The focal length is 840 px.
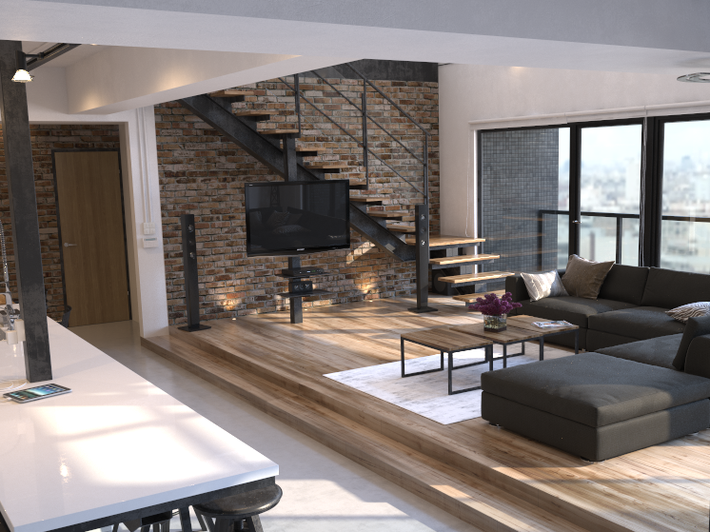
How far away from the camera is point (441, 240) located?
10137 millimetres

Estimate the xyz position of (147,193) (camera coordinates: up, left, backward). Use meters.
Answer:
(0.75, 2.17, -8.93)

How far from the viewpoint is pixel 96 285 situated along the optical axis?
10473 millimetres

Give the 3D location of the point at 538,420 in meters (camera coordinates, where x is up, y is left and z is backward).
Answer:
(-0.91, -1.08, -4.92)

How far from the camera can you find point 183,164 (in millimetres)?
9100

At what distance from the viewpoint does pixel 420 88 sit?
10.6 m

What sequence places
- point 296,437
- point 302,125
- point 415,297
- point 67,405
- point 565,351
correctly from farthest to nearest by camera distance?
point 415,297, point 302,125, point 565,351, point 296,437, point 67,405

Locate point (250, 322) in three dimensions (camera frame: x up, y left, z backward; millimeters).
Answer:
(-614, 1134, -9222)

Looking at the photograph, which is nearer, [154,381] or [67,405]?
[67,405]

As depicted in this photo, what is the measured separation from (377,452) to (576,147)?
490cm

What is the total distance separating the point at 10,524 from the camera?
7.88ft

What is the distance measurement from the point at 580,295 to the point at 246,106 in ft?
13.7

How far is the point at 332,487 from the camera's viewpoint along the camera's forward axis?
494cm

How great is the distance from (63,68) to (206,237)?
2.20 metres

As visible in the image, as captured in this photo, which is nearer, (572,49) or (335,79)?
(572,49)

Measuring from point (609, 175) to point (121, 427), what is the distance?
6525 millimetres

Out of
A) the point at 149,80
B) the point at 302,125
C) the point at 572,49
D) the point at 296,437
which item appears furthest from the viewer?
the point at 302,125

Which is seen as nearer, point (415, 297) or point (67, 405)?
point (67, 405)

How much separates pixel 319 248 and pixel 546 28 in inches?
253

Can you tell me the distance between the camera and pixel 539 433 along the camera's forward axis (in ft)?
16.1

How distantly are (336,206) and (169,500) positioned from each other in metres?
6.56

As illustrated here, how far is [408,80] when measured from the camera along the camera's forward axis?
10484 millimetres

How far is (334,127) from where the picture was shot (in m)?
8.90
